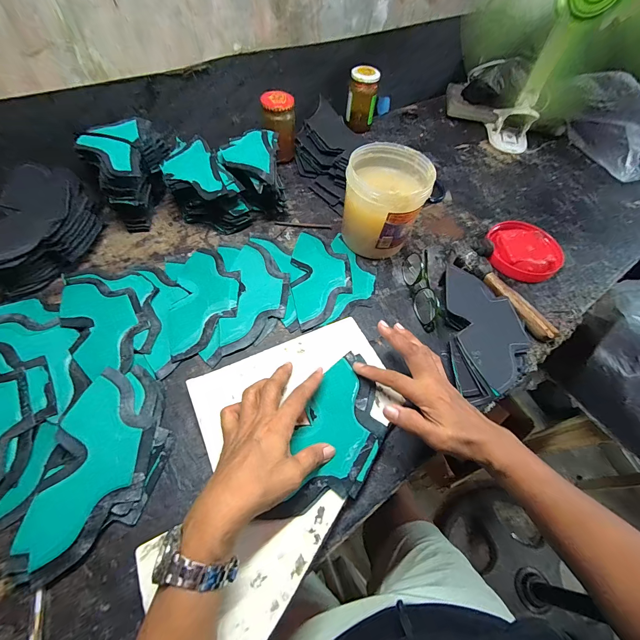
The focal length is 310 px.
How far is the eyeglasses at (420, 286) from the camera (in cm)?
46.5
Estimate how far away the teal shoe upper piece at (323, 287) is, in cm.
47.7
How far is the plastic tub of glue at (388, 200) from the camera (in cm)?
47.8
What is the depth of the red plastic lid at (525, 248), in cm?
52.2
